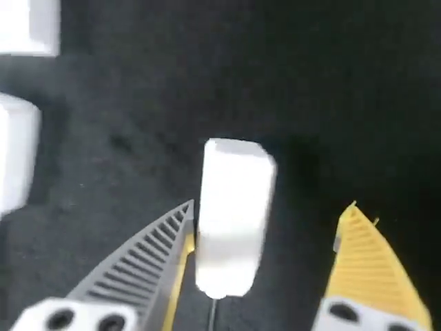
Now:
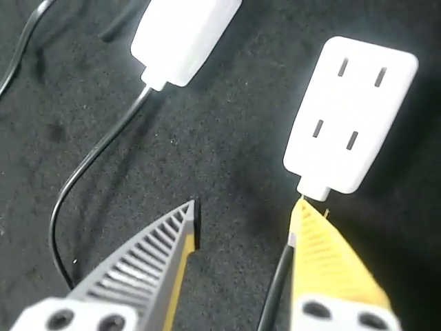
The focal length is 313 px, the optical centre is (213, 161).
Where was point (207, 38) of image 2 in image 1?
[11, 155]
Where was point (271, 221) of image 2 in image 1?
hidden
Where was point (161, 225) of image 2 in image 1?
on the gripper
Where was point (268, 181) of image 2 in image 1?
hidden
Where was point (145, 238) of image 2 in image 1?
on the gripper
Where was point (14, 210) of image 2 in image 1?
out of view
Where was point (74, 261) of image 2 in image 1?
out of view
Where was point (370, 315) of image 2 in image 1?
on the gripper
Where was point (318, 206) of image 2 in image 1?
hidden
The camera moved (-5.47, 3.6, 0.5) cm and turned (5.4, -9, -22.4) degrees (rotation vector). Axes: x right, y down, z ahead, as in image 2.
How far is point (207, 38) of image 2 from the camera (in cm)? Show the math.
Match in image 1: (11, 155)
Lens distortion: small
Without the rotation = (11, 155) rotated by (-5.4, 9, 22.4) degrees = (85, 122)
Shift in x = 85 - 207 = -122 px
Pixels from centre = 85 - 213 = -128 px
Depth = (focal length * move right - pixels from centre * move ahead) / shift = (313 * (-5.47) - (-128) * 0.5) / (-122) = (-1712.11 - (-64)) / (-122) = -1648.11 / (-122) = 13.5 cm
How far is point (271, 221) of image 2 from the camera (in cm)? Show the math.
Match in image 1: hidden, so can't triangulate
Depth by eye ~ 13.7 cm
